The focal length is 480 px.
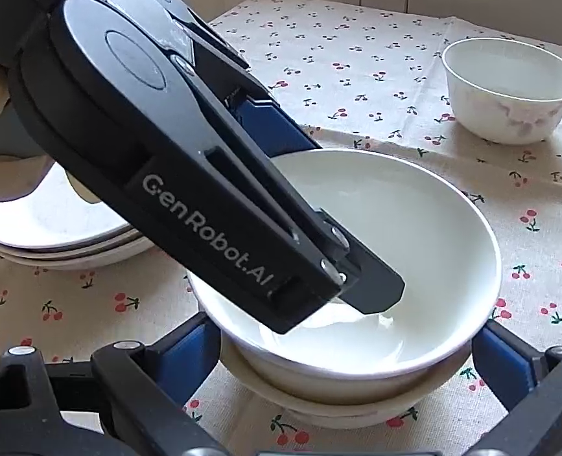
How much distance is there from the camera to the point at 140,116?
81 mm

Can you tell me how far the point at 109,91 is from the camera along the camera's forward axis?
0.256 feet

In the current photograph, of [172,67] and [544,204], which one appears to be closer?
[172,67]

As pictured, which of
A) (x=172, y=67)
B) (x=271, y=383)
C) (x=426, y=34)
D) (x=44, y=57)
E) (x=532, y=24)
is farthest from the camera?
(x=532, y=24)

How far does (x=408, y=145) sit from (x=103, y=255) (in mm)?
223

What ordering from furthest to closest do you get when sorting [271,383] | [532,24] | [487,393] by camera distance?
[532,24], [487,393], [271,383]

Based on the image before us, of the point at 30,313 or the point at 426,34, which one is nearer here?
the point at 30,313

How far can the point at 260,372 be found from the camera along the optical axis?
13.8cm

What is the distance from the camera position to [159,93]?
0.301 ft

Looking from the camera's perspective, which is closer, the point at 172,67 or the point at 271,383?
the point at 172,67

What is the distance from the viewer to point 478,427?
18.6 cm

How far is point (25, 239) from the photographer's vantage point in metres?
0.29

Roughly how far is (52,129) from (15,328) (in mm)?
218

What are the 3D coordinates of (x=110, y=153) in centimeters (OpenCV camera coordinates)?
(-3.1, -1.3, 8.4)

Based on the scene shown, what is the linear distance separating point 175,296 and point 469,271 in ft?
0.53

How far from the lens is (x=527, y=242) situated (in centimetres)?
26.2

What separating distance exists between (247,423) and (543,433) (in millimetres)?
161

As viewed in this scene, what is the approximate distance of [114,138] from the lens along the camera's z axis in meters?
0.08

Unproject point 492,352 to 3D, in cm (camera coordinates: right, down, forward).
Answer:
(5.4, 3.3, 11.5)

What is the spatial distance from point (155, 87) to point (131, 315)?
0.18m

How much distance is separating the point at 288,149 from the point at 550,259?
16.9cm

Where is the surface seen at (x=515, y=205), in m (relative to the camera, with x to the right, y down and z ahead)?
(0.150, -0.014, 0.286)

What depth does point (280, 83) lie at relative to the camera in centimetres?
43.0
